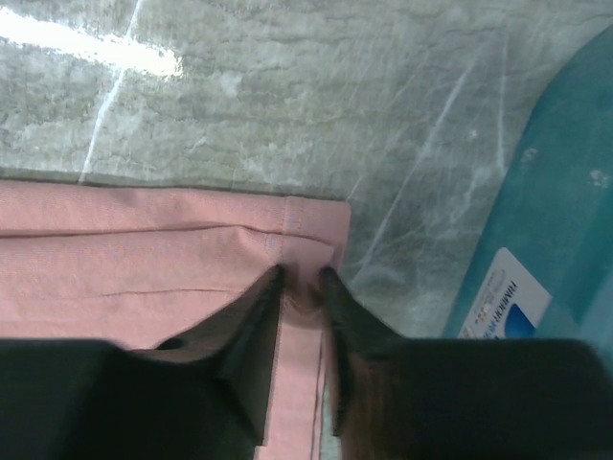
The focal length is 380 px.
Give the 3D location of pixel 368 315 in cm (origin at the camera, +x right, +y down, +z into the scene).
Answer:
(1.4, 2.2, 9.5)

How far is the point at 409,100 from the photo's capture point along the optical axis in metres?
0.14

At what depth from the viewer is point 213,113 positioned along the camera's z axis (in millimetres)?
138

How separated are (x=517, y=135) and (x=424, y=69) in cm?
4.8

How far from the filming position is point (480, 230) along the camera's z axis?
166mm

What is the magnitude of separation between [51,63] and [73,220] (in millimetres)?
55

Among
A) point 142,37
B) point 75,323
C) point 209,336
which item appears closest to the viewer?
point 209,336

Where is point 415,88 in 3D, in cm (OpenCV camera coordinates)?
(3.8, -5.2, 14.1)

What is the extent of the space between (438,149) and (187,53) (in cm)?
10.0

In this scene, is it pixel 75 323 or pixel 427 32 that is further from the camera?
pixel 75 323

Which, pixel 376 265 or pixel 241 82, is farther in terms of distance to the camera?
pixel 376 265

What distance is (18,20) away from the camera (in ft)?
0.40

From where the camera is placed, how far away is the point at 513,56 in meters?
0.14

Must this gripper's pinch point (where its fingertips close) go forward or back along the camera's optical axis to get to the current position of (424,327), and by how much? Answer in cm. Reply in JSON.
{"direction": "forward", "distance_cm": 3.4}

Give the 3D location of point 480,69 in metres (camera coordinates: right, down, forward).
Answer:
(0.062, -0.059, 0.140)

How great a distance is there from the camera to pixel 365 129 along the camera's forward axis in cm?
14.5

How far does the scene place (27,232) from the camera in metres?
0.14

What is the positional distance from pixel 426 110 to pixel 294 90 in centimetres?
5.1

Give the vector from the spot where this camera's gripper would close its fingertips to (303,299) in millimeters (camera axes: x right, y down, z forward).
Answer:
(1, 12, 13)

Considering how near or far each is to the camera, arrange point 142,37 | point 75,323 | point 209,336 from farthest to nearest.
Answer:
1. point 75,323
2. point 142,37
3. point 209,336

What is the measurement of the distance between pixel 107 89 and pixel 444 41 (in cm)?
12.1

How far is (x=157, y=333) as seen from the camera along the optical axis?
0.547 feet

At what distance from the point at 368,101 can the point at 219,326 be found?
0.321 ft

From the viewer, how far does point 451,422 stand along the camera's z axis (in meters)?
0.03

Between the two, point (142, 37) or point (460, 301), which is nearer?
point (142, 37)

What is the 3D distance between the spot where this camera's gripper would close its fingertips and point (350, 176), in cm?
4.4

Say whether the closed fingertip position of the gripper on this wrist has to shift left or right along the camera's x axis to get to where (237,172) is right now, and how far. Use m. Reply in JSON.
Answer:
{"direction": "left", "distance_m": 0.025}
